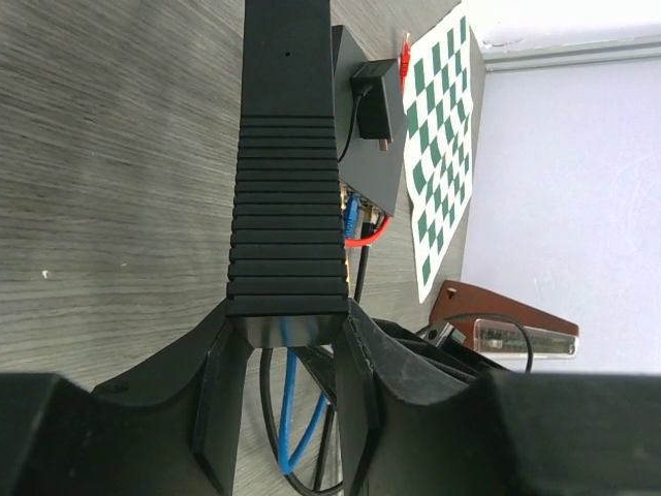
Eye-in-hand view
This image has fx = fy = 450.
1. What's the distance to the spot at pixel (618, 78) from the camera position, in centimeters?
81.3
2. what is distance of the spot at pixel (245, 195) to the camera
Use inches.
4.9
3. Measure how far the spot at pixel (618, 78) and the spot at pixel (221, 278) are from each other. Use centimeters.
85.1
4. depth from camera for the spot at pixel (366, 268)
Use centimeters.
42.1
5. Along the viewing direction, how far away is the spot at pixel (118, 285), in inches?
7.7
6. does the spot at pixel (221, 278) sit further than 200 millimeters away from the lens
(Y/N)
Y
